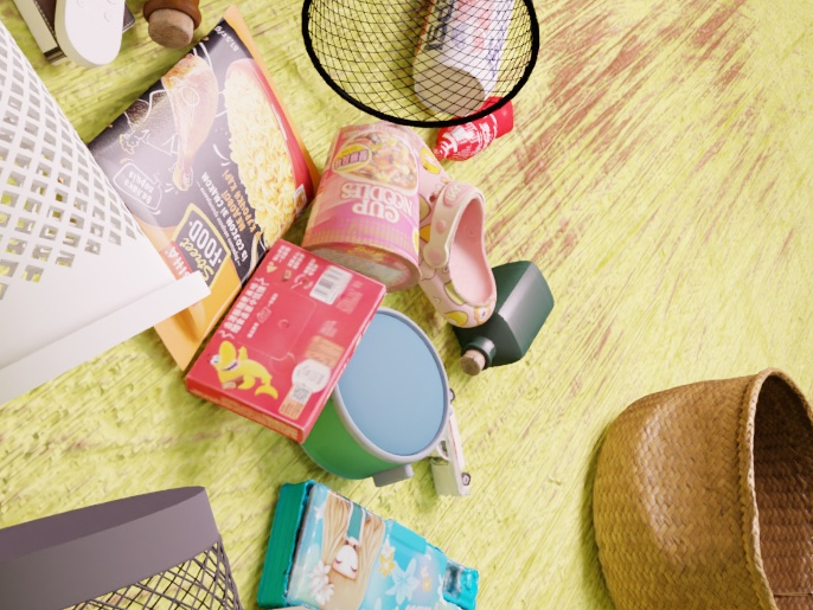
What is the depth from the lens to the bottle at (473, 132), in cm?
103.7
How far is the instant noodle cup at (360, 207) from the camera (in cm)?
83.7
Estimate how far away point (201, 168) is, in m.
0.74
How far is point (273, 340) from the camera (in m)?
0.74
